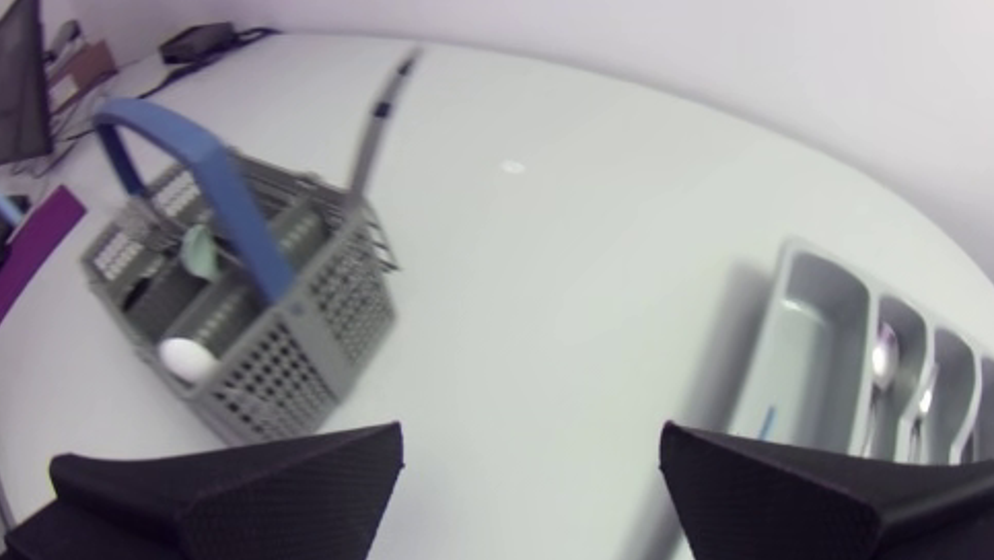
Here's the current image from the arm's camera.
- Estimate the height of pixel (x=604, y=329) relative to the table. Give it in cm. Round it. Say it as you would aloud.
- Zero centimetres.
